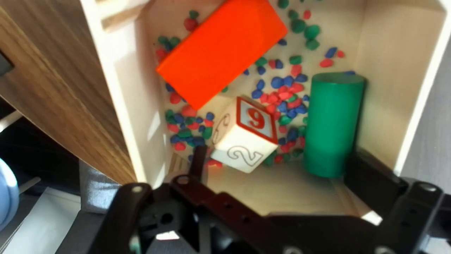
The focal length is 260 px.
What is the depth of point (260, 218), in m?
0.08
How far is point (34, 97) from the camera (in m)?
0.17
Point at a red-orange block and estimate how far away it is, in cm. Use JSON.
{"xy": [222, 53], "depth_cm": 13.7}
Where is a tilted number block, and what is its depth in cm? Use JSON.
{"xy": [246, 137], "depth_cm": 15.0}
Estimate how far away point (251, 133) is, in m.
0.15
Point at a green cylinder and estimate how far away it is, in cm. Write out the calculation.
Pixel: (333, 124)
Endpoints: (326, 177), (340, 72)
Size in the image = sqrt((340 - 326)**2 + (177 - 72)**2) = 106 px
Physical size ~ 6.6 cm
Distance from the camera = focal length * physical size / size in the image = 260 * 6.6 / 106 = 16.2 cm
